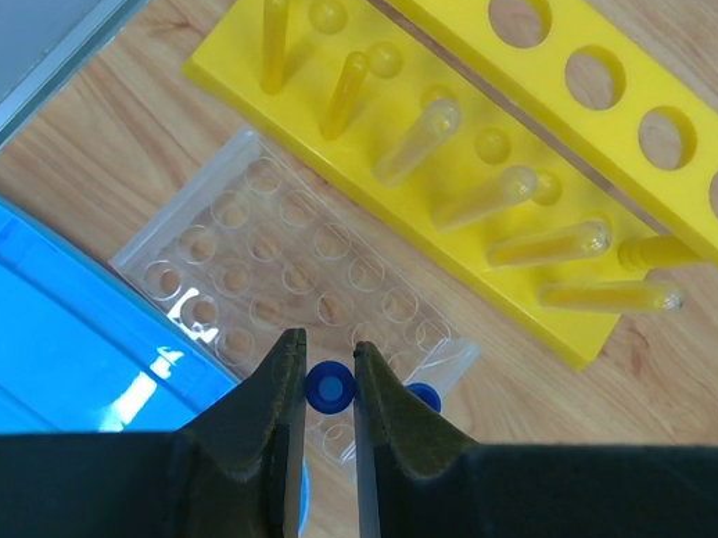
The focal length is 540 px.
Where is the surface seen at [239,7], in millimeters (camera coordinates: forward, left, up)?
(236, 53, 114)

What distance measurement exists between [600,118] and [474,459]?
172 millimetres

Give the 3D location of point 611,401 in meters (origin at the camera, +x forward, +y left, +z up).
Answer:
(0.274, -0.127, -0.066)

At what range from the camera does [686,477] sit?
34 millimetres

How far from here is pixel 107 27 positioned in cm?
28.3

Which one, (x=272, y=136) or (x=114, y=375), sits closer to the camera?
(x=114, y=375)

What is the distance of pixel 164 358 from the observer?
0.225 metres

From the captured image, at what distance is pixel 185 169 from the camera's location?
0.241 m

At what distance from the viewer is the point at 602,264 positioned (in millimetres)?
262

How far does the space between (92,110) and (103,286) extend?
82mm

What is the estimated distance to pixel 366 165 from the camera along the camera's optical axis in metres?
0.244

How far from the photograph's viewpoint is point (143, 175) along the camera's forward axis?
0.237m

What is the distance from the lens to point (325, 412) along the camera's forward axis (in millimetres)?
129

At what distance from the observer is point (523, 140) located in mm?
260

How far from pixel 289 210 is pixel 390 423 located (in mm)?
170

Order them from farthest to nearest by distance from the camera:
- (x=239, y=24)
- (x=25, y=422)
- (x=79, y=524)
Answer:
(x=239, y=24)
(x=25, y=422)
(x=79, y=524)

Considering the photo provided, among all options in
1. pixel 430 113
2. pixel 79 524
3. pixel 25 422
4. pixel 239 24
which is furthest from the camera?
pixel 239 24

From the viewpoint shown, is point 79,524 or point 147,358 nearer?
point 79,524

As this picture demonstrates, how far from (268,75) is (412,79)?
6.8cm

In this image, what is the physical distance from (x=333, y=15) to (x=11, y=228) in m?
0.165

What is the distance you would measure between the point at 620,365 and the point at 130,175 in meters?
0.253

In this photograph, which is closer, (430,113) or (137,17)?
(430,113)

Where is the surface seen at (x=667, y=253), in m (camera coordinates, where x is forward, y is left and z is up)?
(0.237, -0.132, 0.007)
